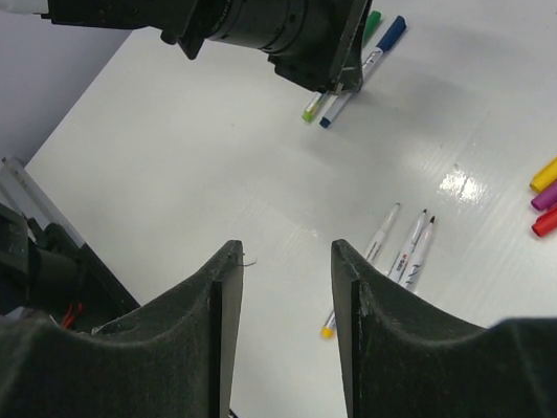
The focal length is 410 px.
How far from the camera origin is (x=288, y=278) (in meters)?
0.381

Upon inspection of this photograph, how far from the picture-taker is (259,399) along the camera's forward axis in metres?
0.353

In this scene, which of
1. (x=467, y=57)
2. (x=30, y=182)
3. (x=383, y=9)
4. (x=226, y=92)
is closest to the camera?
(x=467, y=57)

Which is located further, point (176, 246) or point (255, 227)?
point (176, 246)

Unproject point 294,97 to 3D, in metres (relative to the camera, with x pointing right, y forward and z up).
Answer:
(0.018, 0.454, 0.123)

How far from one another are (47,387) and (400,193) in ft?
1.158

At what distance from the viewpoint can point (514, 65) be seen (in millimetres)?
359

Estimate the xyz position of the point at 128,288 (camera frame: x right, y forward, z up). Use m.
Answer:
(-0.166, 0.459, -0.088)

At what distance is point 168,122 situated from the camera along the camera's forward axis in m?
0.529

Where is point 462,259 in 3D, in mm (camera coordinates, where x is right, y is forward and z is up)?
(146, 322, -40)

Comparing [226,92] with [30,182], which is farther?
[30,182]

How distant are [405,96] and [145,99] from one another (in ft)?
1.163

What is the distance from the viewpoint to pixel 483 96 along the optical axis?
362mm

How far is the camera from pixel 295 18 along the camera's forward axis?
282 mm

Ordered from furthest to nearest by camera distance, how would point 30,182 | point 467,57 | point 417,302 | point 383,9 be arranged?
point 30,182 → point 383,9 → point 467,57 → point 417,302

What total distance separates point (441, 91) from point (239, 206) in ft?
0.751

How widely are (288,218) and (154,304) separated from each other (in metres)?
0.315

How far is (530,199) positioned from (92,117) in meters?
0.566

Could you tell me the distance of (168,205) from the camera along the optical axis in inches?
18.82

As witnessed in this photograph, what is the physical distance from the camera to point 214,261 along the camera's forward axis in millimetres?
121

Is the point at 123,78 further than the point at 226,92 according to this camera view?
Yes

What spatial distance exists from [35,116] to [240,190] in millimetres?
411

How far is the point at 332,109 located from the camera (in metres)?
0.421
